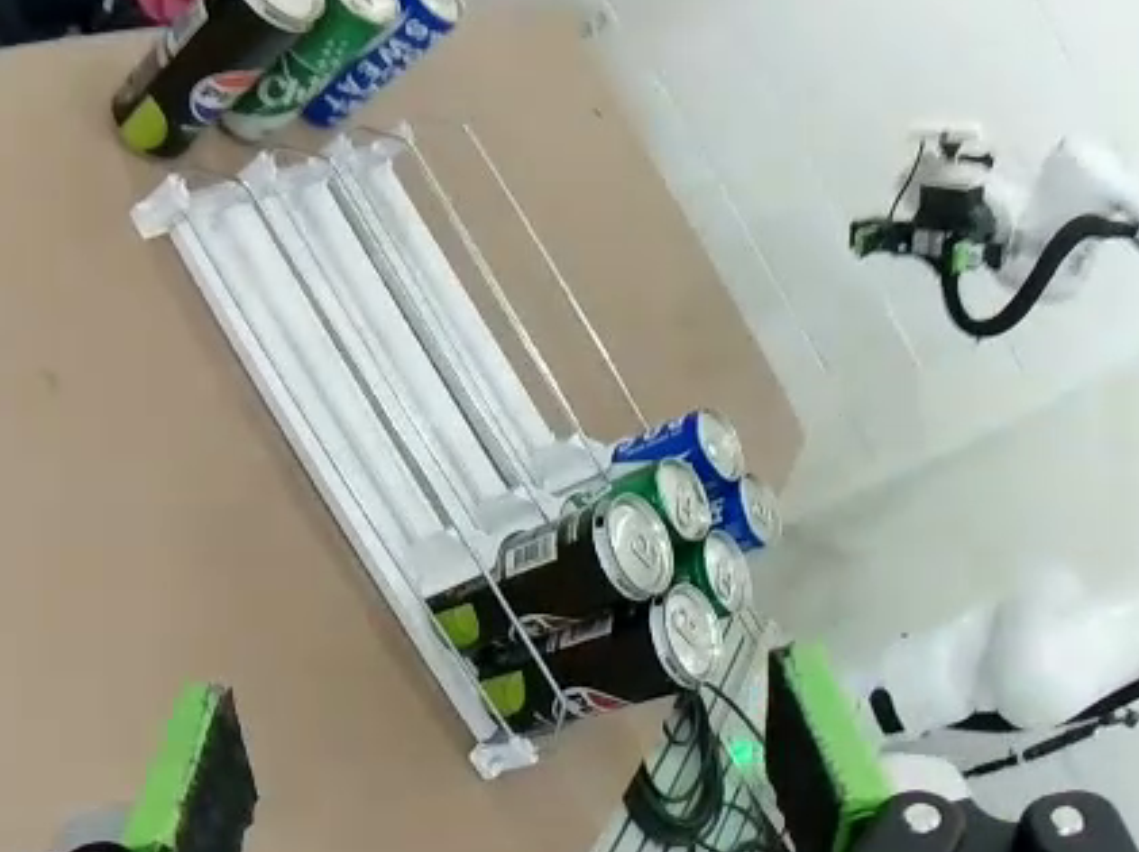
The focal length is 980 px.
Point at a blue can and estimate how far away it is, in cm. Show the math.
Position in the image: (742, 509)
Edges: (733, 485), (764, 548)
Apparent size = √((764 - 733)² + (548 - 485)²) = 70 px
Real size ≈ 4.6 cm
Distance = focal length × real size / apparent size = 980 × 4.6 / 70 = 64.4 cm
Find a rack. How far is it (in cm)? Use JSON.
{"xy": [407, 412], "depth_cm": 60.1}
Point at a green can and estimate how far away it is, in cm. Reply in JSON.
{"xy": [363, 9], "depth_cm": 51.7}
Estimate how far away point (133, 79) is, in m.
0.499
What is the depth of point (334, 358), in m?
0.572
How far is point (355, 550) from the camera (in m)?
0.534
